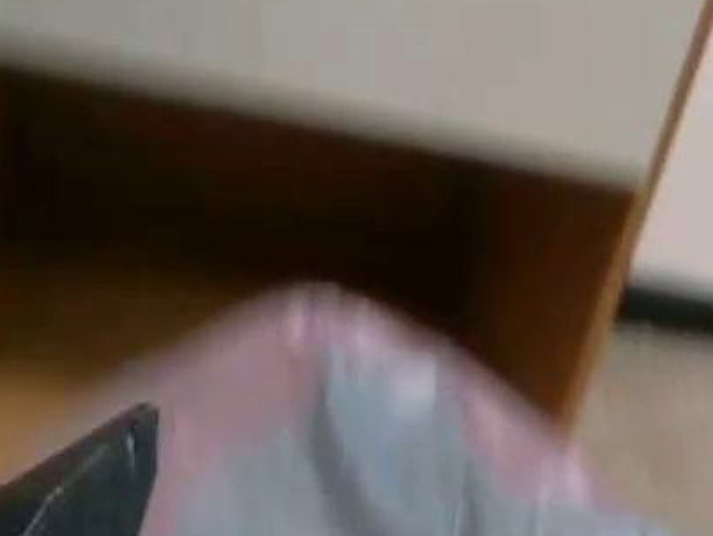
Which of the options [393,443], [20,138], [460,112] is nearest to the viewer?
[393,443]

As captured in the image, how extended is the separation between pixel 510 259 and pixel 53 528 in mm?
596

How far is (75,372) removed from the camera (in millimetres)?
595

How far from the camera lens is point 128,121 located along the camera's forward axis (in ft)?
2.472

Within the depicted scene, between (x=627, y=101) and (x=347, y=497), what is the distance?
0.279 m

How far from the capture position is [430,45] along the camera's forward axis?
0.428m

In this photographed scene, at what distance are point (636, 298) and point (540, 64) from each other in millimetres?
583

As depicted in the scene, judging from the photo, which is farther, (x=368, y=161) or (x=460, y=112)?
(x=368, y=161)

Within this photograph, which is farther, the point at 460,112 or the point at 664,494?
the point at 664,494

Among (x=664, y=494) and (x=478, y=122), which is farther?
(x=664, y=494)

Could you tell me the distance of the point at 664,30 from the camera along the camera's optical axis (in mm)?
444

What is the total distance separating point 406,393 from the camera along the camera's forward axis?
27.2 centimetres

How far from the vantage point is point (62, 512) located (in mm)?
99

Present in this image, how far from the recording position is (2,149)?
0.682 metres

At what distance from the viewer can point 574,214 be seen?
0.572m

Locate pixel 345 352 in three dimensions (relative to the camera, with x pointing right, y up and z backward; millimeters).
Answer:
(-3, -21, -281)

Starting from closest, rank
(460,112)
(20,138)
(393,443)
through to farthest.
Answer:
1. (393,443)
2. (460,112)
3. (20,138)

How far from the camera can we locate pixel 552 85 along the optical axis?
447 millimetres

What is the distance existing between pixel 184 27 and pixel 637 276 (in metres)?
0.665

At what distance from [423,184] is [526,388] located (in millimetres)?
236

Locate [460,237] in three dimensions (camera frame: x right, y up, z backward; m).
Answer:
(0.095, 0.020, -0.784)

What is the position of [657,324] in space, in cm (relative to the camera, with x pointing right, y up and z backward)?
(35.1, -4.8, -98.8)

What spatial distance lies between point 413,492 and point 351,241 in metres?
0.548
